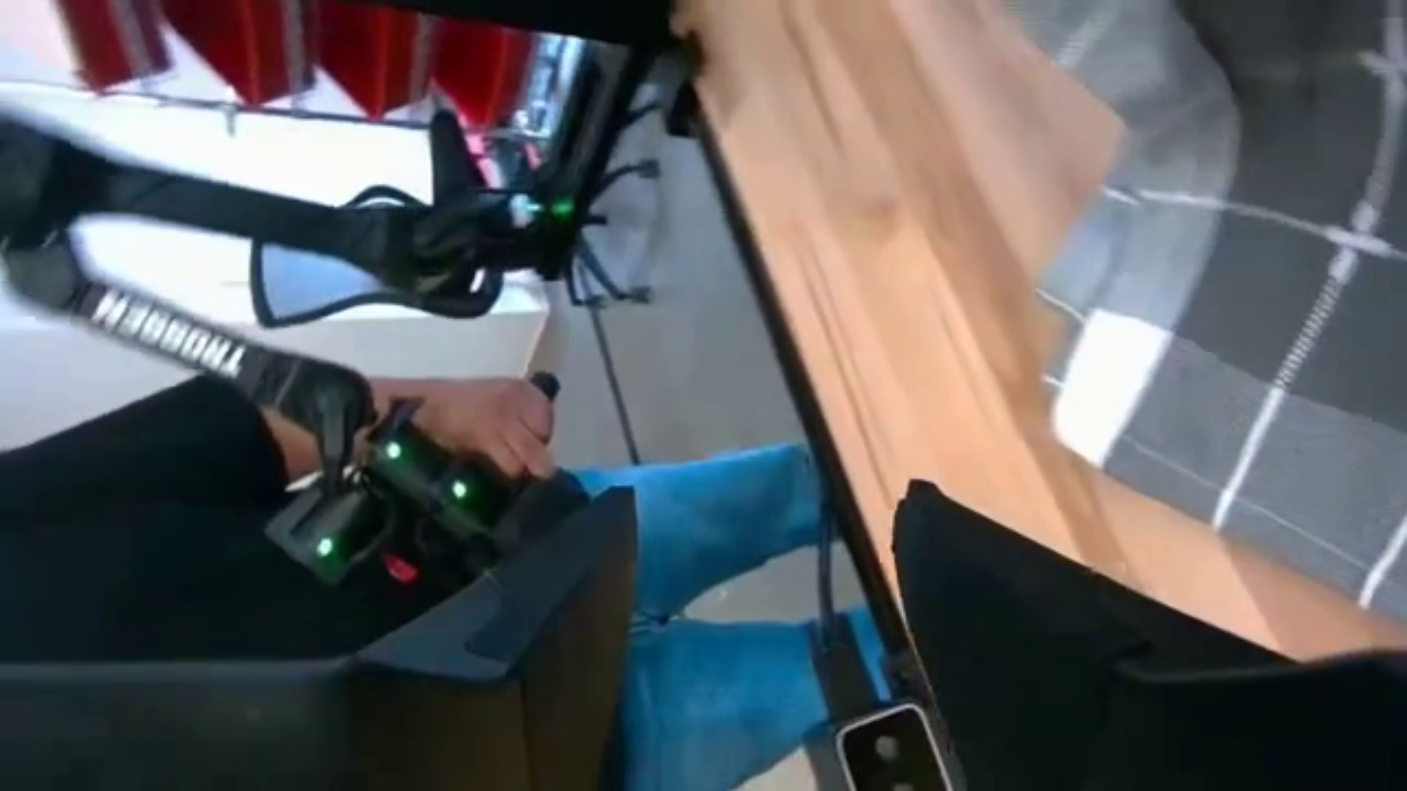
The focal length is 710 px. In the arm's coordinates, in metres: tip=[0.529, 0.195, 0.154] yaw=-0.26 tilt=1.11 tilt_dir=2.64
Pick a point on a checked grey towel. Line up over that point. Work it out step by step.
Checked grey towel: pixel (1227, 273)
Spot straight below the gripper: (1291, 429)
Gap right in the picture ≈ -0.019 m
Gap up in the picture ≈ 0.040 m
Picture right, in the arm's axes = (cos(yaw), sin(yaw)) = (cos(-0.26), sin(-0.26)) = (0.966, -0.257)
Picture up, in the arm's axes = (-sin(yaw), cos(yaw)) = (0.257, 0.966)
Move = gap right × picture right + gap up × picture up = -0.019 × (0.966, -0.257) + 0.040 × (0.257, 0.966) = (-0.008, 0.044) m
New position = tip + move = (0.529, 0.195) + (-0.008, 0.044) = (0.521, 0.239) m
Length of the move = √((-0.008)² + 0.044²) = 0.045 m
Lined up already (within 0.02 m)? 0.045 ≥ 0.02, so no
